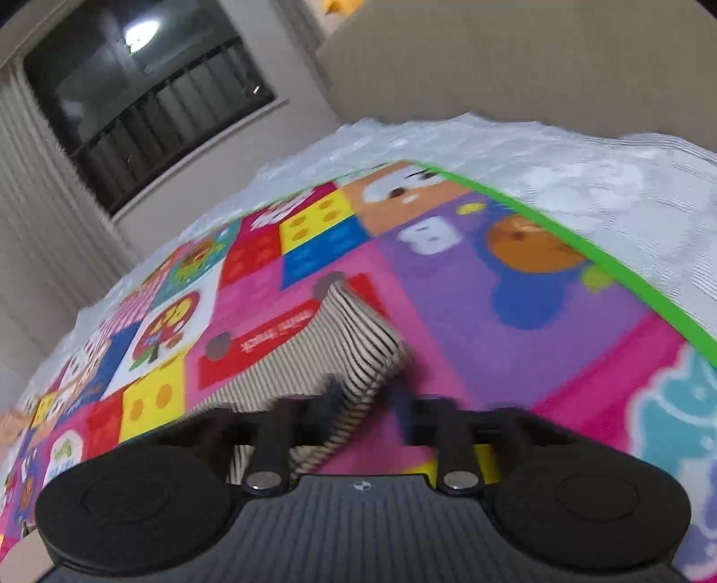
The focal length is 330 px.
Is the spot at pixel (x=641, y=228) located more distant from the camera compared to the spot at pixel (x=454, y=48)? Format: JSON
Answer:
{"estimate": false}
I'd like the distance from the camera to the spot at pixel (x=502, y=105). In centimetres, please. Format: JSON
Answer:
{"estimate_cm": 41.9}
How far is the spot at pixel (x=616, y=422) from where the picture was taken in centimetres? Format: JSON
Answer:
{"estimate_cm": 9.3}
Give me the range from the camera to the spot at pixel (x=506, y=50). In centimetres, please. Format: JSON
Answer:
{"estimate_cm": 33.7}
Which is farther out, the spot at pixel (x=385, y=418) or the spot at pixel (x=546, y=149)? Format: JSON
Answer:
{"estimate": "spot at pixel (x=546, y=149)"}
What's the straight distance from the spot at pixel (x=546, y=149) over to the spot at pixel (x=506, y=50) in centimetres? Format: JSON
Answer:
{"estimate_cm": 20.8}
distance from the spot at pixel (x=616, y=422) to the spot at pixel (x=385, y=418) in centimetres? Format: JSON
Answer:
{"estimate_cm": 9.8}
